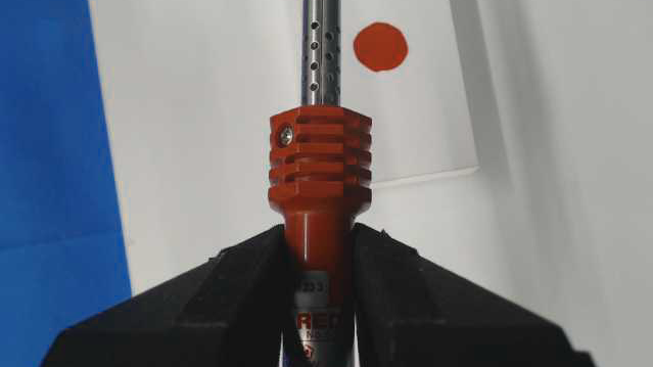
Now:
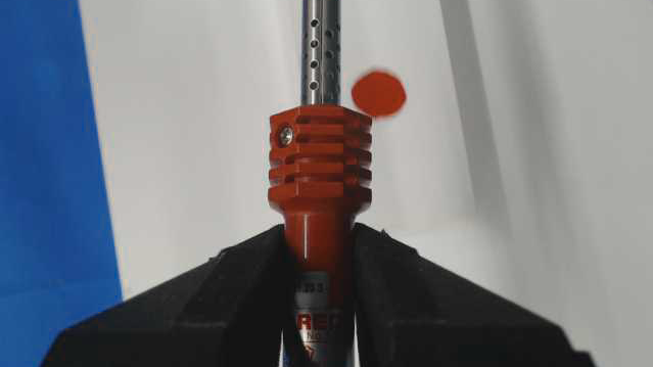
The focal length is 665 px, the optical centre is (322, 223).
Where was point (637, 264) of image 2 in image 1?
[635, 216]
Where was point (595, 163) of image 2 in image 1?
[593, 116]
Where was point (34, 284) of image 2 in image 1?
[35, 239]
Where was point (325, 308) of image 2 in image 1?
moved
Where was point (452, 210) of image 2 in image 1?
[452, 159]
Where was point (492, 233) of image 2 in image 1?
[491, 186]
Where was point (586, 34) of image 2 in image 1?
out of view
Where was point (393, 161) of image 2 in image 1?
[394, 111]
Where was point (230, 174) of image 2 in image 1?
[232, 128]
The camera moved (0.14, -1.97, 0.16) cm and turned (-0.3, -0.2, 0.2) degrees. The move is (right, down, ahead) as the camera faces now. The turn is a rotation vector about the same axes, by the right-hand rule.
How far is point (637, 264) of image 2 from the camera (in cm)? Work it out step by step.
Match in image 1: (635, 216)
Lens distortion: small
With the camera's turn undone = (635, 216) rotated by (0.3, 0.2, -0.2) degrees = (638, 211)
Disparity in y = 211 − 264 = -53 px
Pixels from centre = 211 − 223 = -12 px
Depth = (focal length × move down − pixels from centre × move ahead) ÷ disparity = (665 × (-1.97) − (-12) × 0.16) ÷ (-53) = (-1310.05 − (-1.92)) ÷ (-53) = -1308.13 ÷ (-53) = 24.7 cm
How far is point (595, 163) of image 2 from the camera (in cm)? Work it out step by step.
Match in image 1: (593, 116)
Lens distortion: small
With the camera's turn undone = (593, 116) rotated by (0.3, 0.2, -0.2) degrees = (596, 111)
Disparity in y = 111 − 163 = -52 px
Pixels from centre = 111 − 223 = -112 px
Depth = (focal length × move down − pixels from centre × move ahead) ÷ disparity = (665 × (-1.97) − (-112) × 0.16) ÷ (-52) = (-1310.05 − (-17.92)) ÷ (-52) = -1292.13 ÷ (-52) = 24.8 cm
